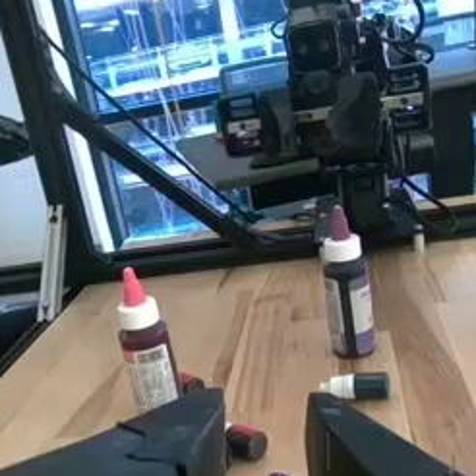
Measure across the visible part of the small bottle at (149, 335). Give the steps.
Real size ≈ 3.3 cm
Endpoints: (120, 343), (166, 331)
Size in pixels = √((166 - 120)² + (343 - 331)²) = 48 px
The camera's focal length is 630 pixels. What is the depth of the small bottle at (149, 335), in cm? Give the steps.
Distance from the camera = focal length · real size / size in pixels = 630 · 3.3 / 48 = 43.3 cm
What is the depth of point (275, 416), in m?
0.441
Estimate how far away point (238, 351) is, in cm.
54.7
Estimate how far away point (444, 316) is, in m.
0.534
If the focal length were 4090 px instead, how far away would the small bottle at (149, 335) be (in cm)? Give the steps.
Distance from the camera = focal length · real size / size in pixels = 4090 · 3.3 / 48 = 281.2 cm
